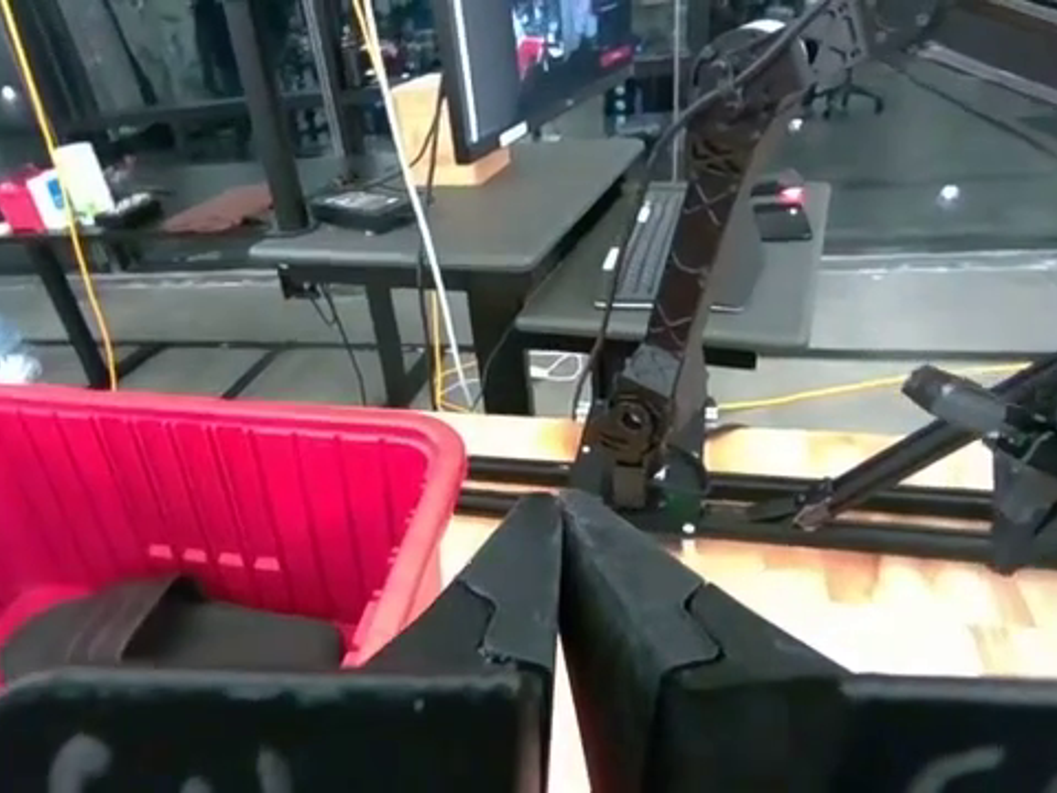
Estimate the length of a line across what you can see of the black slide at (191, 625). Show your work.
Real size ~ 24.0 cm
Endpoints: (15, 632), (323, 621)
Apparent size = sqrt((323 - 15)**2 + (632 - 621)**2) = 308 px
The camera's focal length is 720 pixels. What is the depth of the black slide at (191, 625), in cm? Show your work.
Depth = focal length * real size / apparent size = 720 * 24.0 / 308 = 56.1 cm
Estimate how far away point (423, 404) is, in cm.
256.1
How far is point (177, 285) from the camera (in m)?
3.971
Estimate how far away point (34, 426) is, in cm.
54.3
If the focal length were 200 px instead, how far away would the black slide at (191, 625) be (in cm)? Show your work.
Depth = focal length * real size / apparent size = 200 * 24.0 / 308 = 15.6 cm
